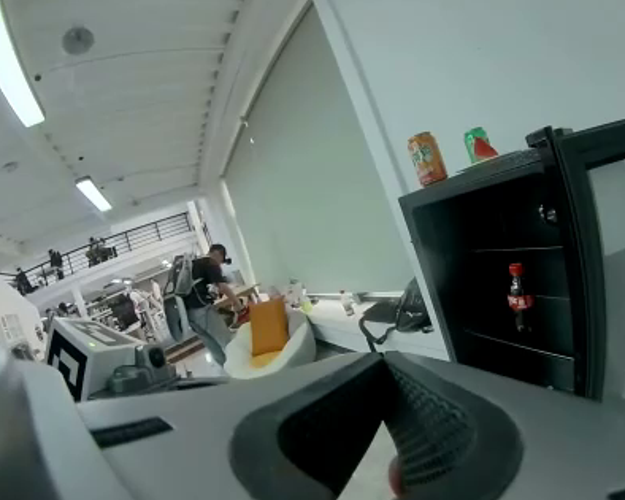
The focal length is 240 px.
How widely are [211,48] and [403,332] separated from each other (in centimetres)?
261.4

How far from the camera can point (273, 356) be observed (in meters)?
2.111

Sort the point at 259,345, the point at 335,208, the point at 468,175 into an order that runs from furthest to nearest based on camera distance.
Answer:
the point at 259,345 > the point at 335,208 > the point at 468,175

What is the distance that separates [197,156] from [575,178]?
4.146 m

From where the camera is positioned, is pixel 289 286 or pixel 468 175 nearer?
pixel 468 175

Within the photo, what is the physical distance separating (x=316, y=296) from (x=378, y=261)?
1065 millimetres

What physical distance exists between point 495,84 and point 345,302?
1.595 m

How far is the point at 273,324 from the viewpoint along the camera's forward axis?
7.533ft

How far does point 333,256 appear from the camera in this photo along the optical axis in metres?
1.874

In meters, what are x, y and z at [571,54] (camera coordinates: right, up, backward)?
(0.595, 0.499, -0.249)

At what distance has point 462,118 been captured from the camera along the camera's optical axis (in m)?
0.608

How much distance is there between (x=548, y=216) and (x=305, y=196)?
1766 mm

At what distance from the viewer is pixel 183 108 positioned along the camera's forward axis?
2.362m

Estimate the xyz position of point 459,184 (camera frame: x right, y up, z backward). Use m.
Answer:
(0.249, 0.115, -0.352)

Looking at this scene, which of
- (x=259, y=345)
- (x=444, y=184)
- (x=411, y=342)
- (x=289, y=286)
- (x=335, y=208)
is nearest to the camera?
(x=444, y=184)

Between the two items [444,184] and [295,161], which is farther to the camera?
[295,161]

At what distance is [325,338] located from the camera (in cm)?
218.8

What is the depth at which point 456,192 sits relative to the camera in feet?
1.194

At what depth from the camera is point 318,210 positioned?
183.6 cm

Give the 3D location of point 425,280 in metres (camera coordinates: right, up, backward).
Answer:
(0.274, -0.078, -0.541)

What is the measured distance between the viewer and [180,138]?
2.905 metres

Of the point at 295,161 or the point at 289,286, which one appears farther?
the point at 289,286

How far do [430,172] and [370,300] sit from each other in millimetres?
1445
